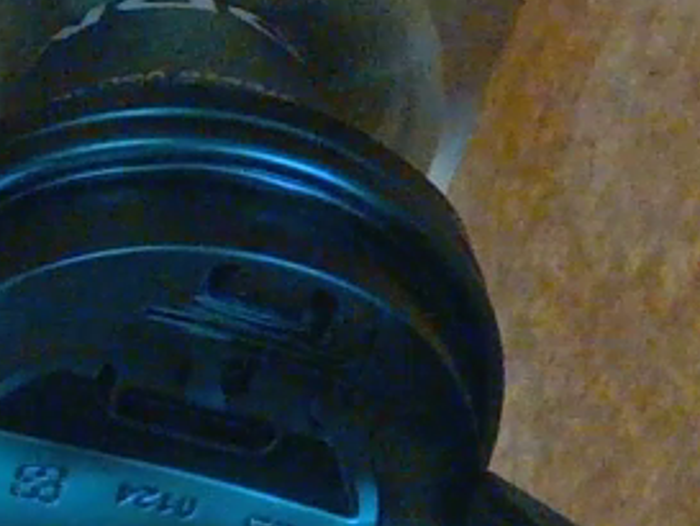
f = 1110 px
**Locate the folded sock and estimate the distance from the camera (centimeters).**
This photo doesn't show any folded sock.

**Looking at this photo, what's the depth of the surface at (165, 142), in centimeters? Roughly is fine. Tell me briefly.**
The surface at (165, 142) sits about 11 cm away.

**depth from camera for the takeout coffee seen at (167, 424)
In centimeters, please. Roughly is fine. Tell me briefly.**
Approximately 12 cm.

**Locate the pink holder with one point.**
I can't see the pink holder here.

